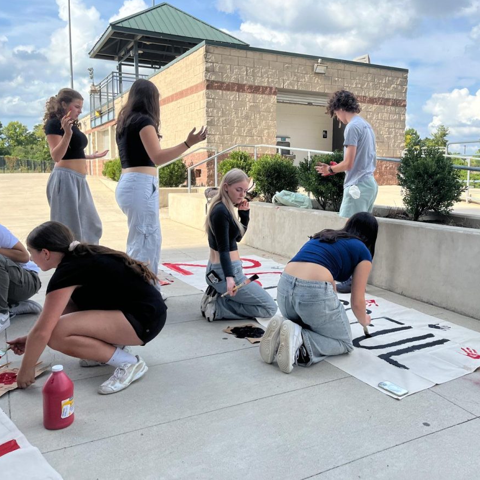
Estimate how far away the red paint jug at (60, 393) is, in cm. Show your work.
Edge pixels: (57, 364), (58, 429)
Real size ≈ 31.9 cm
Apparent size = √((58 − 57)² + (429 − 364)²) = 65 px
Focal length ≈ 480 px
Distance from the camera = focal length × real size / apparent size = 480 × 31.9 / 65 = 235.6 cm
